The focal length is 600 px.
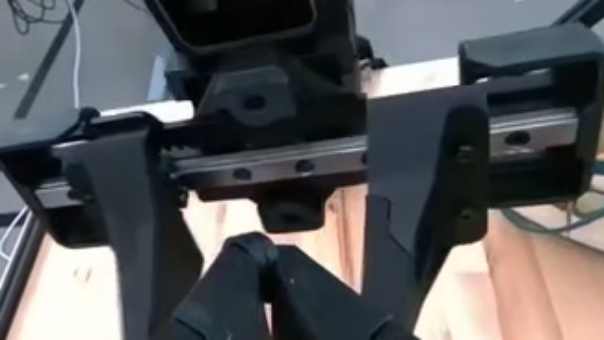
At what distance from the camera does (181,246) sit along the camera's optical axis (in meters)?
0.175

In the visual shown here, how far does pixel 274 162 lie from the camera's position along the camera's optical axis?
18.7 cm

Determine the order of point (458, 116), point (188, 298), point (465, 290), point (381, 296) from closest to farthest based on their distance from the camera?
point (188, 298) < point (381, 296) < point (458, 116) < point (465, 290)

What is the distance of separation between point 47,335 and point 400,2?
7.392 feet

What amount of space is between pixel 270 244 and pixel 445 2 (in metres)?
2.607

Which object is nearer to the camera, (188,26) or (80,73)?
(188,26)

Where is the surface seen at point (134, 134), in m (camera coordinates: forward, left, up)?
(0.172, 0.049, 0.010)

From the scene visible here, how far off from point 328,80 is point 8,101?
2.818 metres

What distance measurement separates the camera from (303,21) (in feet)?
0.584

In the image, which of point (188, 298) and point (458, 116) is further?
point (458, 116)

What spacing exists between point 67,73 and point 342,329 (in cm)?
286.1

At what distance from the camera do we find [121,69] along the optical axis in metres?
2.592

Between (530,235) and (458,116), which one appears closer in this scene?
(458,116)

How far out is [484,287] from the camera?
2.010 feet

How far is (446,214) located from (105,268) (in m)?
0.605

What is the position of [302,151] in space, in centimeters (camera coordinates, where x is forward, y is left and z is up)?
(18.8, 0.1, 0.6)

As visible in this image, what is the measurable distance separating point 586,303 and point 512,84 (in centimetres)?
48.0

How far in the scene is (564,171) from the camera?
195 mm

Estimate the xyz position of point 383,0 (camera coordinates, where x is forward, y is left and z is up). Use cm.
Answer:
(263.4, -33.5, 71.8)

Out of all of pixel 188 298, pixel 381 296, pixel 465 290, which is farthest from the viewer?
pixel 465 290

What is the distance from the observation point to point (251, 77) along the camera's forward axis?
18.1 centimetres

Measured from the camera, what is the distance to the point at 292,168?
0.618ft

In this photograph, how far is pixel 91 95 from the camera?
249.7 centimetres
